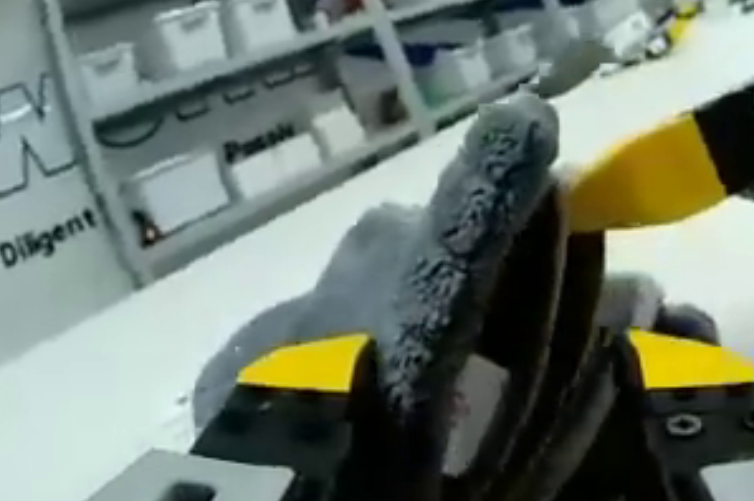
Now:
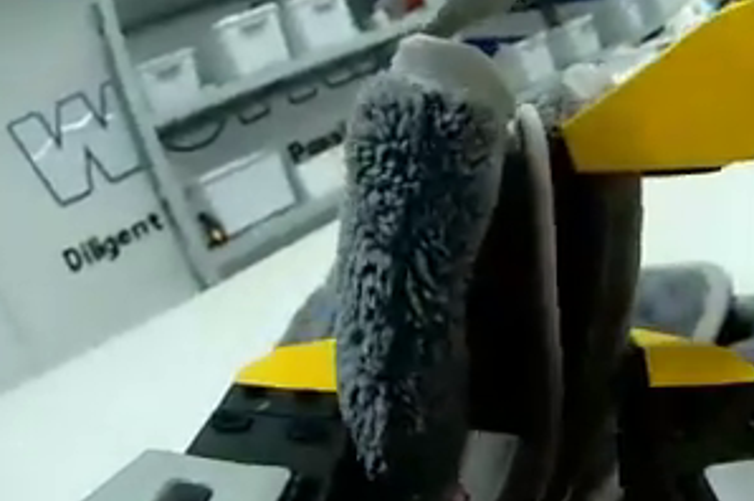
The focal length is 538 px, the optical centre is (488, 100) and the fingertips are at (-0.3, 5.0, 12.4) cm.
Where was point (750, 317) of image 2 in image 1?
[684, 324]
